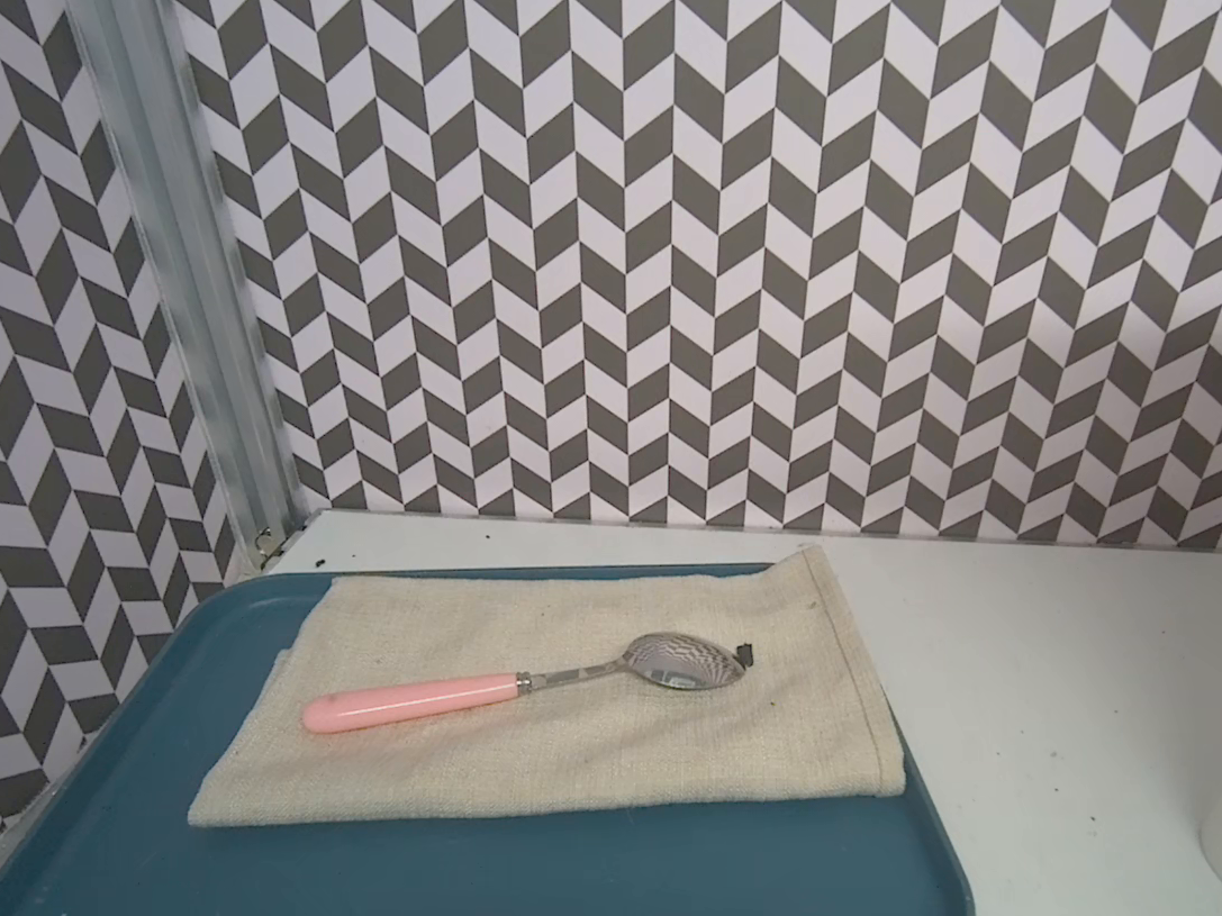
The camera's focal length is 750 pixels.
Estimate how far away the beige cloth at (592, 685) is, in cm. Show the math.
Real size ~ 26.4 cm
Edges: (258, 704), (873, 670)
Size in pixels = sqrt((873 - 258)**2 + (704 - 670)**2) = 616 px
Distance from the camera = focal length * real size / size in pixels = 750 * 26.4 / 616 = 32.1 cm
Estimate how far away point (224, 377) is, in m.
0.451
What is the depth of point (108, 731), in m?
0.306
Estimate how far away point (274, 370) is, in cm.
47.7
